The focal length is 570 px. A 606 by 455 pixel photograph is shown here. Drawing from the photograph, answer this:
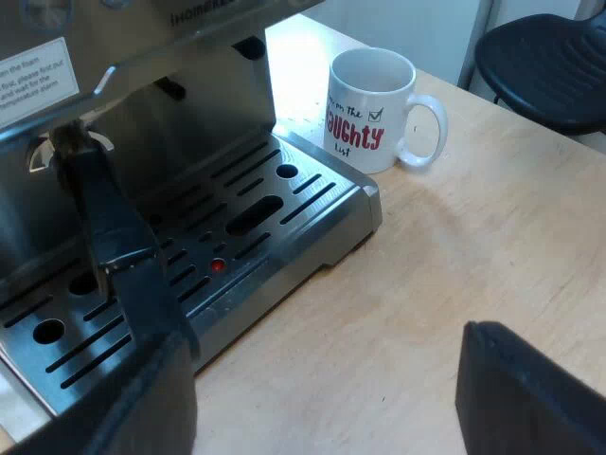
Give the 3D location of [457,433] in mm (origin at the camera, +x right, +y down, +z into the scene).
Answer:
(99, 129, 390)

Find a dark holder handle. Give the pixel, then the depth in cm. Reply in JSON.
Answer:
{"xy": [109, 227], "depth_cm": 23.3}

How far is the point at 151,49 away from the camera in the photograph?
0.816ft

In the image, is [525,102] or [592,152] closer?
[592,152]

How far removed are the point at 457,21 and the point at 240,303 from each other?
957 mm

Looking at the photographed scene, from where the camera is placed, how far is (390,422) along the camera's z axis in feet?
1.290

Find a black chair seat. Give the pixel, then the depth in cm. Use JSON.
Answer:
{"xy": [549, 66], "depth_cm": 92.8}

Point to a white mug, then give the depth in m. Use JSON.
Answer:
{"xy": [369, 109], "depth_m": 0.515}

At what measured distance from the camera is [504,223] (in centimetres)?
53.5

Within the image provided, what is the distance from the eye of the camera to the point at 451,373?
422 mm

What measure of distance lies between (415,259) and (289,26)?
16.72 inches

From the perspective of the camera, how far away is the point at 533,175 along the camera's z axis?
585mm

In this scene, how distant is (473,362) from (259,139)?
0.421 metres

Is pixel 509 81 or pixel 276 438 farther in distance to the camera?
pixel 509 81

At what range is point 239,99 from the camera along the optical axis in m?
0.474

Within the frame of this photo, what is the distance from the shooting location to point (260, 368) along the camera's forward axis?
41.6cm

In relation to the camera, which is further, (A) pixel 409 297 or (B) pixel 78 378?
(A) pixel 409 297

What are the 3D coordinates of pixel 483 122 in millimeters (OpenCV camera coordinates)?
(193, -133, 646)

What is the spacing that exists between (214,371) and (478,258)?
24.7cm

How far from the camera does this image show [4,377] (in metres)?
0.344
